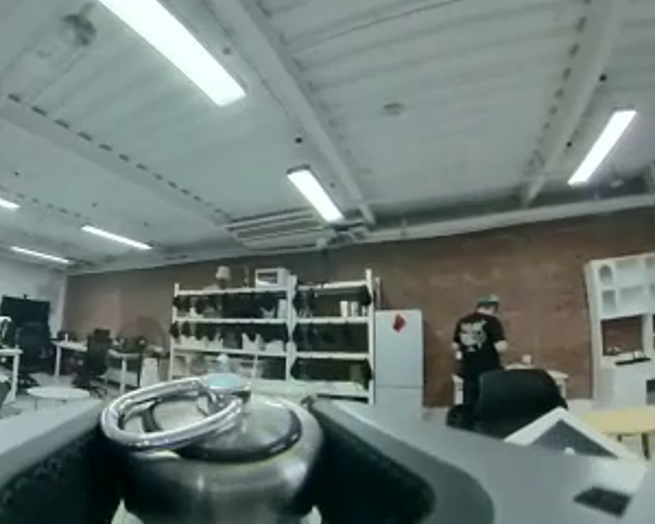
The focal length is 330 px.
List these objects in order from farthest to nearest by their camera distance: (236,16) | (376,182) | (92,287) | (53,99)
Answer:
(92,287) > (376,182) > (53,99) > (236,16)

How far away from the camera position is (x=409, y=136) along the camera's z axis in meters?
2.920

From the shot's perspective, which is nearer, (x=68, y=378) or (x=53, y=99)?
(x=53, y=99)

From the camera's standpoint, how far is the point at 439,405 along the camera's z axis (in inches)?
154.55

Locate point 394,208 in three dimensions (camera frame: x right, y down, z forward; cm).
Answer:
(88.3, -69.0, 446.8)

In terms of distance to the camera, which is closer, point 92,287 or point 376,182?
point 376,182

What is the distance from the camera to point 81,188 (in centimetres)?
305.3

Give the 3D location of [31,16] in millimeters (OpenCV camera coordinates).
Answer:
(-1539, -1435, 1060)

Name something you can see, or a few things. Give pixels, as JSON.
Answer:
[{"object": "lid", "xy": [215, 477]}]

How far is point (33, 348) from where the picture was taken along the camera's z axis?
3610 mm

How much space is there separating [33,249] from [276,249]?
3.740 m

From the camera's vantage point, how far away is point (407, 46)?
1945 millimetres

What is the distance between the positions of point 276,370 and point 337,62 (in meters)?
3.524

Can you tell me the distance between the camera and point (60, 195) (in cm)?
309.8

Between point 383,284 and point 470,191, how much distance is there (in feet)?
5.176

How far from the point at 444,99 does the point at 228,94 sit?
1701 mm

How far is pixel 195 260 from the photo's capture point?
4.697 metres

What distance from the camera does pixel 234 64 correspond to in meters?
1.882
